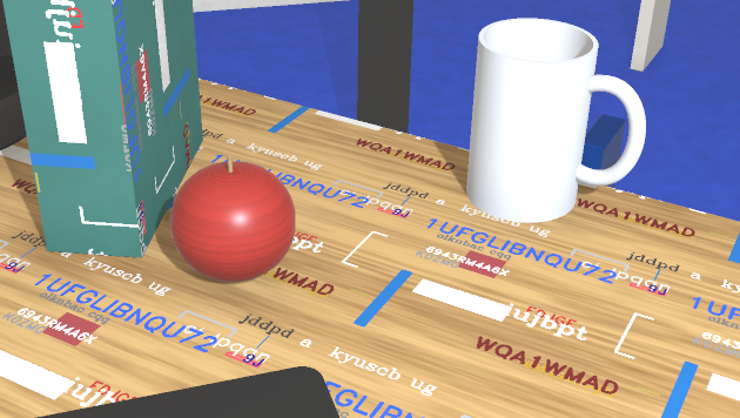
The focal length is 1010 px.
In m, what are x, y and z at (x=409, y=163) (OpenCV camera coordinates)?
(0.027, -0.031, 0.687)

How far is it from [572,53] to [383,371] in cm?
24.7

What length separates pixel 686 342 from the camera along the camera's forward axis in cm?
52.8

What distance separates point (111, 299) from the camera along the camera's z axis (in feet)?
1.806

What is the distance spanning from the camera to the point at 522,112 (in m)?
0.588

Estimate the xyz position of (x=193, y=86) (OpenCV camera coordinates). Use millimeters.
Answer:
(-118, -82, 672)

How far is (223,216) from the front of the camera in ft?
1.730

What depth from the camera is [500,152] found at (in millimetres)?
607

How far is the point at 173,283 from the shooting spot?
0.565 meters

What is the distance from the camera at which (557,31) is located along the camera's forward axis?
24.67 inches

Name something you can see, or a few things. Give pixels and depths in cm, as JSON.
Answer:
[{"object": "mug", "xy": [539, 120], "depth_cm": 58.9}]

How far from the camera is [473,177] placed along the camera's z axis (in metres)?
0.635

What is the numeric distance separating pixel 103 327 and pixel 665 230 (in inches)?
13.33
